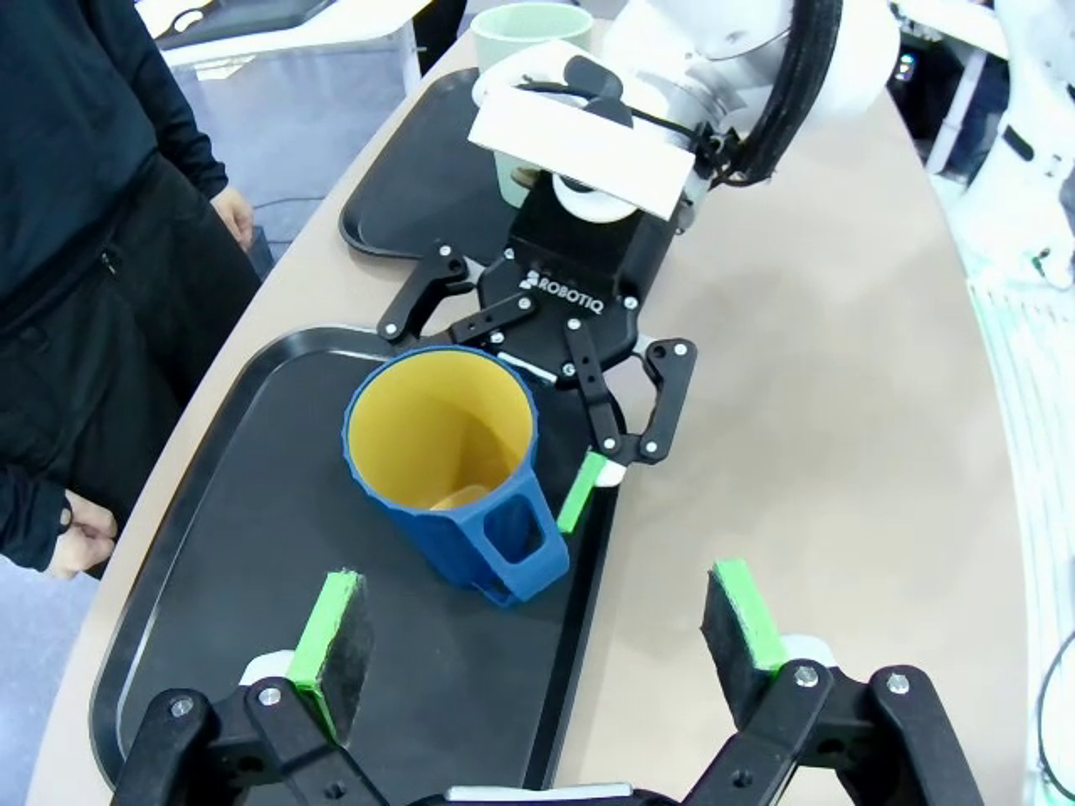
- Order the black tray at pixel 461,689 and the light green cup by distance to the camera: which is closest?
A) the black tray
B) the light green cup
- A
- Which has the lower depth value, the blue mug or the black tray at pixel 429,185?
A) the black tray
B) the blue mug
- B
